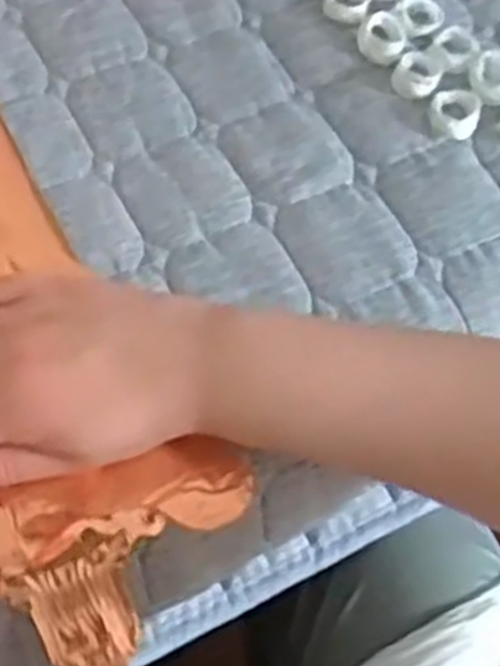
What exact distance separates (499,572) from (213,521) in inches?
11.75

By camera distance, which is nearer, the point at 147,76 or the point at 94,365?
the point at 94,365

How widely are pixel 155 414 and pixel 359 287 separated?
0.14 m

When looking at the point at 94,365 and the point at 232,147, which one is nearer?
the point at 94,365

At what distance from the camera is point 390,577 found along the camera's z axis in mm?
647

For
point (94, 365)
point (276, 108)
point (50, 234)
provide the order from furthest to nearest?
point (276, 108), point (50, 234), point (94, 365)

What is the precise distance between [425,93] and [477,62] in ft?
0.14

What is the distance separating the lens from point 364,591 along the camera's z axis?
646 mm

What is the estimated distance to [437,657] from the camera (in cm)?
60.7

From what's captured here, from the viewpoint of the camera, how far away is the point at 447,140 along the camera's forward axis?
1.751 feet

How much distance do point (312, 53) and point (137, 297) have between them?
219 mm

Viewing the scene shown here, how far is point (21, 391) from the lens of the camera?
0.41 metres

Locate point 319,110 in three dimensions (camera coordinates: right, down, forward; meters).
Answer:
(0.040, -0.128, 0.539)

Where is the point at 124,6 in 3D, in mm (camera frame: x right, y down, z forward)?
(-77, -201, 562)

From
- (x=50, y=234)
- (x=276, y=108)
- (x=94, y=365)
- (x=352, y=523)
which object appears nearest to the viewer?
(x=94, y=365)

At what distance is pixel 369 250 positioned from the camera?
0.50m

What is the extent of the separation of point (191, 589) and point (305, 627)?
201 mm

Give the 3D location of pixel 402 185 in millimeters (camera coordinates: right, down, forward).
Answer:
(84, -82, 523)

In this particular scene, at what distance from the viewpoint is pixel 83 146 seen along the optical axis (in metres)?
0.52

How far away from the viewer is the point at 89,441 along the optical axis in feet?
1.37

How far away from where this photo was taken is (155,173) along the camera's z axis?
0.52 meters

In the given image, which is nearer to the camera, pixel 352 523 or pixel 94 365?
pixel 94 365

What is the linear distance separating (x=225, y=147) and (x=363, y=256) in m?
0.10
